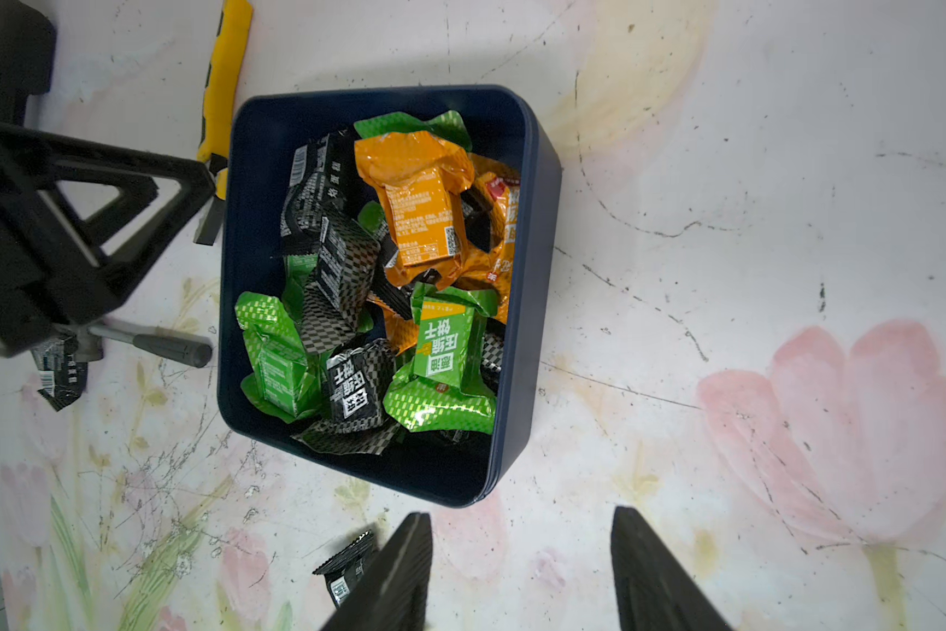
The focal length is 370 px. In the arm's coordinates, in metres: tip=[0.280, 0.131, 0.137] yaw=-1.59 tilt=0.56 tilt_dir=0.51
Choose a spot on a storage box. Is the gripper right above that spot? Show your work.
Storage box: pixel (535, 319)
Spot straight below the gripper: (584, 420)
Offset right in the picture ≈ -0.023 m
Offset up in the picture ≈ 0.054 m
Picture right, in the arm's axes = (cos(yaw), sin(yaw)) = (cos(-1.59), sin(-1.59)) = (-0.019, -1.000)
Picture up, in the arm's axes = (-sin(yaw), cos(yaw)) = (1.000, -0.019)
Move = offset right · picture right + offset up · picture up = -0.023 · (-0.019, -1.000) + 0.054 · (1.000, -0.019) = (0.054, 0.022) m
Goal = tip + move = (0.280, 0.131) + (0.054, 0.022) = (0.334, 0.153) m
Distance to move = √(0.054² + 0.022²) = 0.058 m
Lined up (within 0.02 m)? 0.058 ≥ 0.02, so no
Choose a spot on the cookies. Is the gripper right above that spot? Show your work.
Cookies: pixel (389, 285)
Spot straight below the gripper: (584, 420)
Offset right in the picture ≈ -0.109 m
Offset up in the picture ≈ 0.073 m
Picture right, in the arm's axes = (cos(yaw), sin(yaw)) = (cos(-1.59), sin(-1.59)) = (-0.019, -1.000)
Picture up, in the arm's axes = (-sin(yaw), cos(yaw)) = (1.000, -0.019)
Move = offset right · picture right + offset up · picture up = -0.109 · (-0.019, -1.000) + 0.073 · (1.000, -0.019) = (0.075, 0.108) m
Goal = tip + move = (0.280, 0.131) + (0.075, 0.108) = (0.355, 0.239) m
Distance to move = √(0.075² + 0.108²) = 0.131 m
Lined up (within 0.02 m)? 0.131 ≥ 0.02, so no
